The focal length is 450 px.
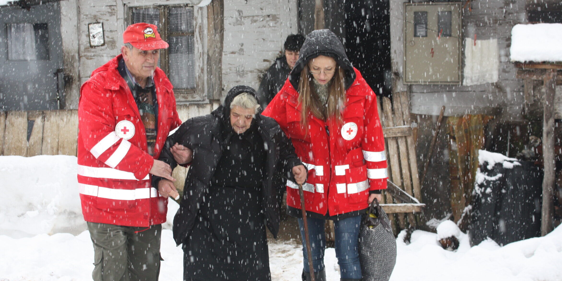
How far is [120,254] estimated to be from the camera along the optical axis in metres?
2.82

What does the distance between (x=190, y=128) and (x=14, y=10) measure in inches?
259

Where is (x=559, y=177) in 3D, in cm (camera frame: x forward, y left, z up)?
(497, -305, -41)

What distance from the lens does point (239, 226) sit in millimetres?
2885

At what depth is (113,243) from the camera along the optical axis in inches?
109

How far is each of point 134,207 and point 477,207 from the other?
13.3 ft

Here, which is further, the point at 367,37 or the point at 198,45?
the point at 367,37

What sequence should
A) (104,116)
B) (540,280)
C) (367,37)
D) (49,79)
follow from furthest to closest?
1. (367,37)
2. (49,79)
3. (540,280)
4. (104,116)

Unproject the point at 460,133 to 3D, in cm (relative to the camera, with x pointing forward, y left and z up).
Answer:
(606, -240, 9)

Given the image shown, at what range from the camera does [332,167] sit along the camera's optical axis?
3.06 meters

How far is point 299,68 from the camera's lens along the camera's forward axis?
3.13 metres

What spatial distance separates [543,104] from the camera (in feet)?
16.5

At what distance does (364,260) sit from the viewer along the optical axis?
10.1 ft

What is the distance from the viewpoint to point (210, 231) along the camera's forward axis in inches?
112

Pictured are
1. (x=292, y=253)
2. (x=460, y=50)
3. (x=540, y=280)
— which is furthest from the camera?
(x=460, y=50)

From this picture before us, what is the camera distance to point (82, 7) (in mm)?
6948

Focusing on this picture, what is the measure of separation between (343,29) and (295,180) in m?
5.55

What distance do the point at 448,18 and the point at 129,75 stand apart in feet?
15.5

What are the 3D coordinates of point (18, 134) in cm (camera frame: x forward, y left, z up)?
(614, 355, 8)

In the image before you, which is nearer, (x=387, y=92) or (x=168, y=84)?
(x=168, y=84)

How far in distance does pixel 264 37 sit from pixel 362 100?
13.0 feet

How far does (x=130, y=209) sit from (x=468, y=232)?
4057mm

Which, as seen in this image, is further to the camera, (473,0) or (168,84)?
(473,0)
